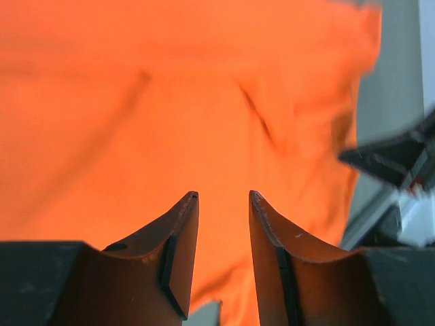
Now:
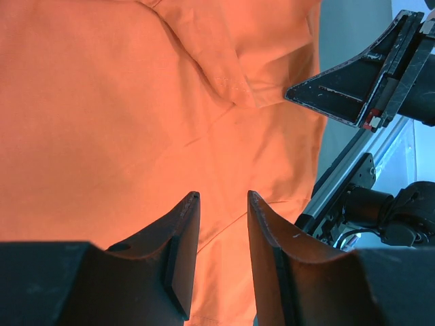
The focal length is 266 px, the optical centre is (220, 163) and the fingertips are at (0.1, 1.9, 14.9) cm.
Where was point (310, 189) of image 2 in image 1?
[342, 230]
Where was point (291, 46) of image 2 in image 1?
[334, 111]
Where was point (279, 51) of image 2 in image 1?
[324, 115]
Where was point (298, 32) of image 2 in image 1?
[340, 101]
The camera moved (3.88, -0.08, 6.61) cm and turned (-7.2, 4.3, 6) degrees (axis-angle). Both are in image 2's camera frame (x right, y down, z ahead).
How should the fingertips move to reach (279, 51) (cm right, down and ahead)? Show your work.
In image 1: (324, 115)
Lens distortion: small, but there's too little parallax to triangulate reliably
Depth by eye ≈ 27.1 cm
Right of the camera = (x - centre x) · depth / focal length = (279 - 220) · 27.1 / 266 = 6.0 cm
Down from the camera = (y - centre y) · depth / focal length = (51 - 163) · 27.1 / 266 = -11.4 cm
Offset = (right, down, depth) - fingertips = (6.0, -11.4, 27.1) - (0.1, 1.9, 14.9) = (5.9, -13.3, 12.2) cm
If I closed now, would that point be between the fingertips? no
